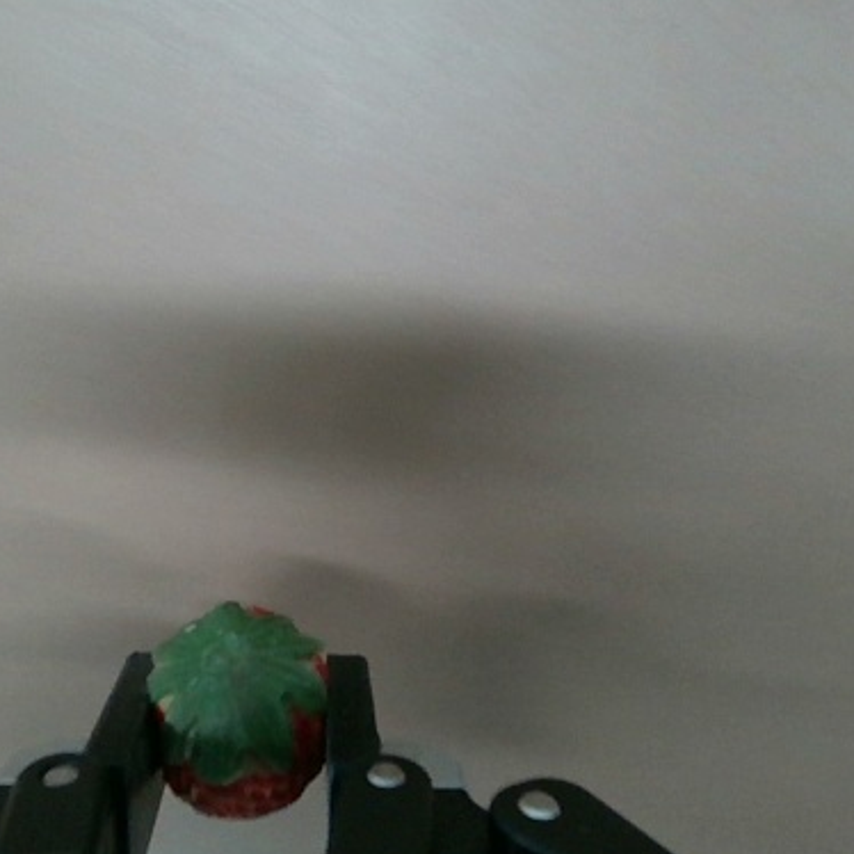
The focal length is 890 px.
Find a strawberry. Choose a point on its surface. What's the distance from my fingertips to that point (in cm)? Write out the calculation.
Where the fingertips would meet: pixel (243, 707), depth ≈ 16.4 cm
Strawberry: pixel (238, 713), depth ≈ 13.3 cm
Ahead = object depth − fingertip depth = 13.3 − 16.4 = -3.1 cm
Right of the fingertips ≈ 0.1 cm
Down from the fingertips ≈ -1.1 cm
Straight-line distance = √(ahead² + right² + down²) = √((-3.1)² + 0.1² + (-1.1)²) = 3.3 cm
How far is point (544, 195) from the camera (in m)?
0.17
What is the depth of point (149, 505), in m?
0.19
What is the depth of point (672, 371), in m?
0.18
